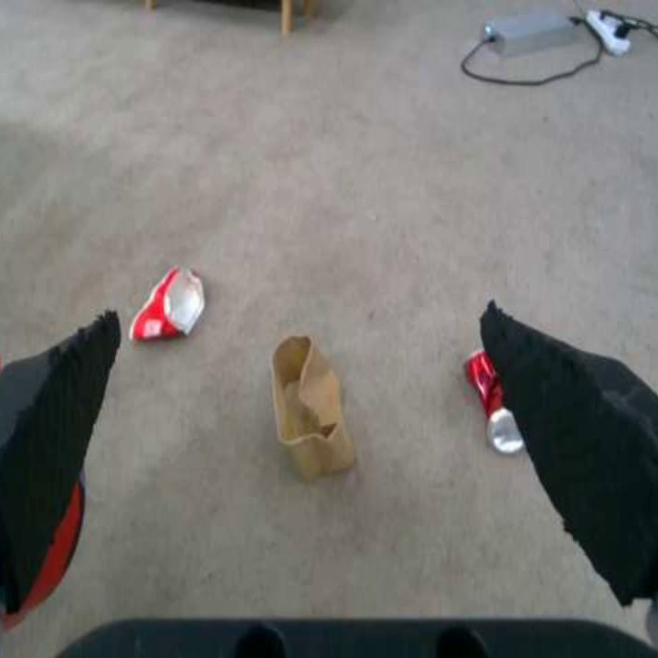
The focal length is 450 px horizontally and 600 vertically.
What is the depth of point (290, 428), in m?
0.643
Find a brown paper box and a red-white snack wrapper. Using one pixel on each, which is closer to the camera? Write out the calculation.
Brown paper box: pixel (307, 391), depth ≈ 68.2 cm
Red-white snack wrapper: pixel (173, 309), depth ≈ 81.3 cm
Compare the depths: 68.2 < 81.3
Answer: brown paper box
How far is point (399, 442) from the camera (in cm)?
66.6
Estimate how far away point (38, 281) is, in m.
0.947
